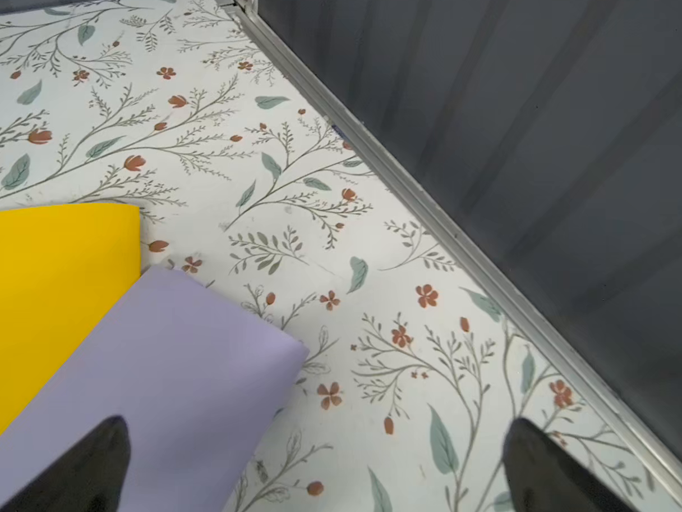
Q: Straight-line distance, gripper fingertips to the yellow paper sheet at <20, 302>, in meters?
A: around 0.204 meters
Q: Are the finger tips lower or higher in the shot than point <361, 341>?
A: lower
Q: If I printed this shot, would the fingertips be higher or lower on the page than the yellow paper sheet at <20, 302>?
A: lower
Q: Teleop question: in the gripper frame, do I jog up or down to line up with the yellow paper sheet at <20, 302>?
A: down
